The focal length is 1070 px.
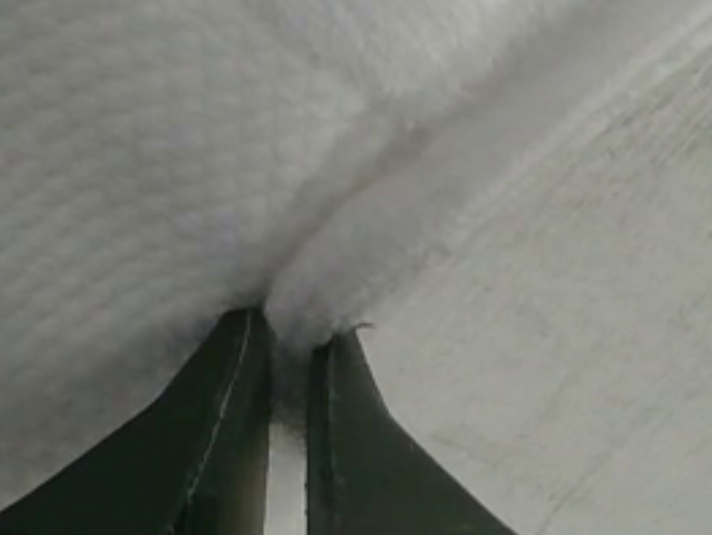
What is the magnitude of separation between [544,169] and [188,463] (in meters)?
0.078

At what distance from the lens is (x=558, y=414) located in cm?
19.8

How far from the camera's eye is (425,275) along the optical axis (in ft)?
0.521

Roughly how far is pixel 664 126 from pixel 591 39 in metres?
0.024

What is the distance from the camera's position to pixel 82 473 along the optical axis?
0.297ft

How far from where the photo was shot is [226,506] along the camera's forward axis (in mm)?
89

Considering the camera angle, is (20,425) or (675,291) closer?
(20,425)

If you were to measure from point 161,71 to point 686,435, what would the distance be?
0.465ft

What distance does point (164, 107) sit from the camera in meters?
0.127

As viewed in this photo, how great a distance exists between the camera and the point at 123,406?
15.8cm

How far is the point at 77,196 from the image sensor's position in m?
0.132

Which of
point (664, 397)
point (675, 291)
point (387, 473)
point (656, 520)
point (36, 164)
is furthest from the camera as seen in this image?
point (656, 520)

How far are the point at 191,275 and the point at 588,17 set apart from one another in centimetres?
6.3

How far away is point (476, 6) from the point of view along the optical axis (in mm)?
133

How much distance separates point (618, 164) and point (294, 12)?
0.198 ft

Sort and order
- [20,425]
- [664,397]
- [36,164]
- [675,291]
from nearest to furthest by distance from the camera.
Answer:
[36,164], [20,425], [675,291], [664,397]

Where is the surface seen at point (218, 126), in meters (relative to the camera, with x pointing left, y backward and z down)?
(0.017, -0.132, -0.018)

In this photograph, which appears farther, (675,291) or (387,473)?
(675,291)

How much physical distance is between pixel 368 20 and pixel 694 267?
84mm

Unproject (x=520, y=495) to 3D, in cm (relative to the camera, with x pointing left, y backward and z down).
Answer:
(-3.2, -21.0, 4.4)

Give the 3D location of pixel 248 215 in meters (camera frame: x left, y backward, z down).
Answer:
(0.014, -0.143, -0.007)

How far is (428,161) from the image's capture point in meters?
0.145

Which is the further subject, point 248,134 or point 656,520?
point 656,520
